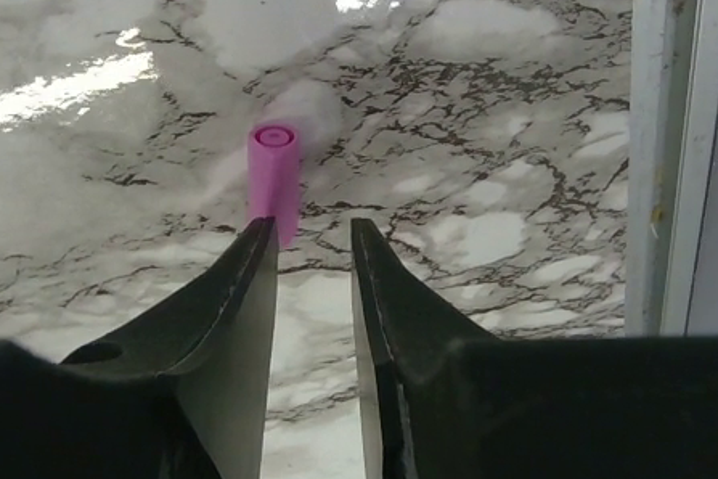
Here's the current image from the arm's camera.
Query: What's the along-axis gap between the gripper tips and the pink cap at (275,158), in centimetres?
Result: Around 1.3 cm to go.
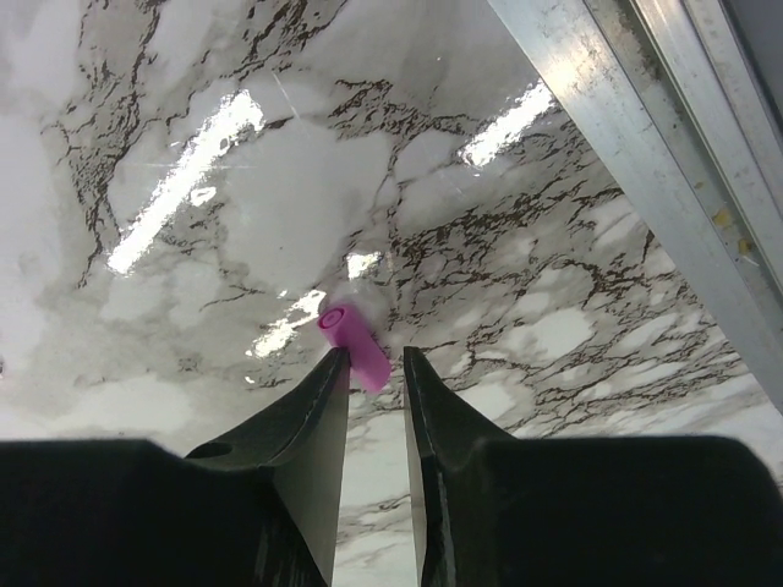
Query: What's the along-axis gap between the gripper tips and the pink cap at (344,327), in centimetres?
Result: Around 1.0 cm to go.
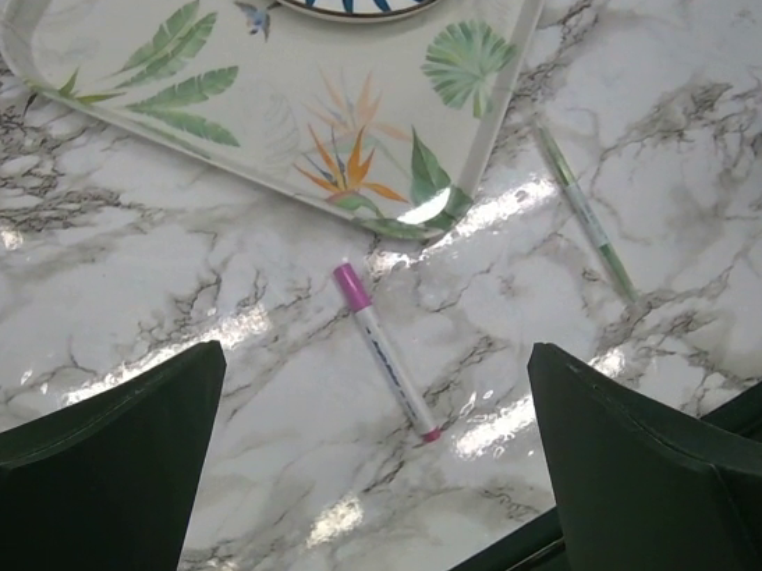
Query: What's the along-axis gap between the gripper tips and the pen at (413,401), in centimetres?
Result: Around 8.1 cm to go.
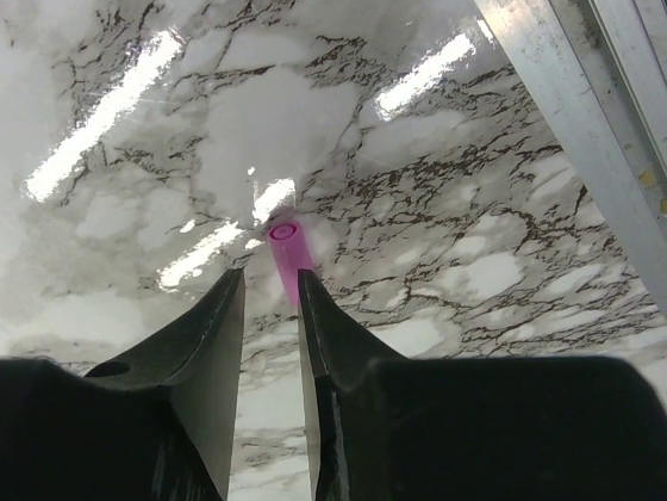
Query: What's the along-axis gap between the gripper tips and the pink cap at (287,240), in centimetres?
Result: Around 1.7 cm to go.
